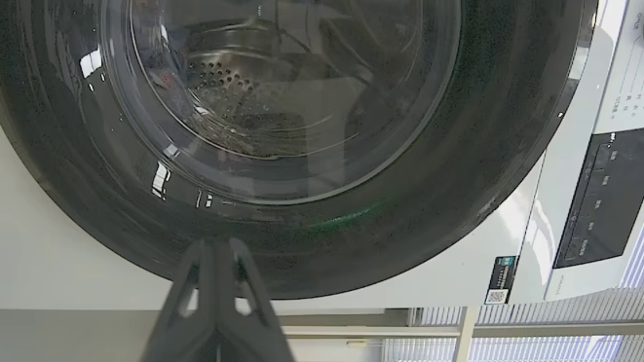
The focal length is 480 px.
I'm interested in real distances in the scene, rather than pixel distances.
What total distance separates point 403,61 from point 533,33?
3.62 inches

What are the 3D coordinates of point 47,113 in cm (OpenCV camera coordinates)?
(-22.1, -5.4, 34.8)

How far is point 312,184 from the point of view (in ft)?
1.43

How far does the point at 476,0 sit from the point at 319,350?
140.7cm

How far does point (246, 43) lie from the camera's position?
396 mm

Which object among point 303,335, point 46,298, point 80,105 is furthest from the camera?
point 303,335

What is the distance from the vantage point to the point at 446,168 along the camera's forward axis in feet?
1.35

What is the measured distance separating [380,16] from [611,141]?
223 millimetres

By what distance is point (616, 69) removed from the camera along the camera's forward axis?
1.340 ft

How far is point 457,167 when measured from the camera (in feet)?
1.34

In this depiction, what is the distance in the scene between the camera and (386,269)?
0.44 m

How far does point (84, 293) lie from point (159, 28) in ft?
1.00

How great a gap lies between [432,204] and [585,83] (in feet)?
0.49

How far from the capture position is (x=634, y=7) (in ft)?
1.27

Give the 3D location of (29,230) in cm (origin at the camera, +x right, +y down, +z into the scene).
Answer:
(-30.0, 5.3, 44.4)

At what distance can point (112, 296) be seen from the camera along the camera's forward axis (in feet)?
1.62

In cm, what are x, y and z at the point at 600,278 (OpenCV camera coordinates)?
(26.9, 9.6, 51.9)

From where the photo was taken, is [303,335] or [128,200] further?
[303,335]

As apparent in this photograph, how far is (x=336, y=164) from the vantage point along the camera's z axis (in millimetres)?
432

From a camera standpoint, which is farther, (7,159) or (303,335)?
(303,335)

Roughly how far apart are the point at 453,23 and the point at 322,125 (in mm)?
130

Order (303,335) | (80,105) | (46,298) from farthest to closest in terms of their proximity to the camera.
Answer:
(303,335), (46,298), (80,105)
